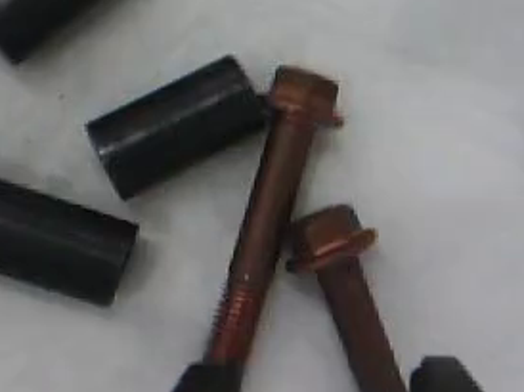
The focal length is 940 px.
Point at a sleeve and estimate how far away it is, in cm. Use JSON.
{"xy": [174, 125], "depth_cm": 19.0}
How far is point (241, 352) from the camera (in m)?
0.197
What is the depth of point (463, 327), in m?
0.211
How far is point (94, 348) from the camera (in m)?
0.196
